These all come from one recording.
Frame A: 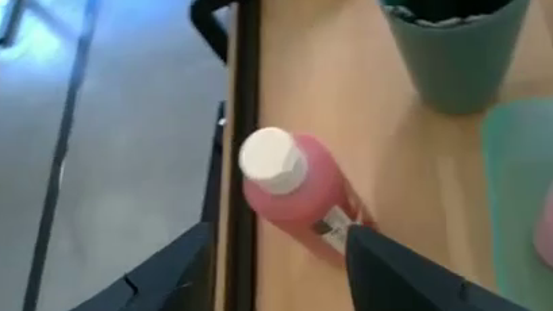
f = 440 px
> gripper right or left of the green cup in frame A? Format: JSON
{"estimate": "left"}
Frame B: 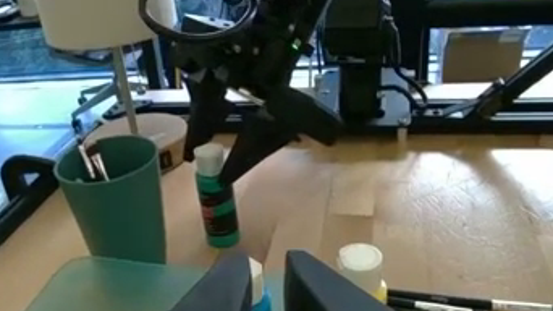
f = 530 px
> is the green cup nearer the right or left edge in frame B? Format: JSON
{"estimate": "left"}
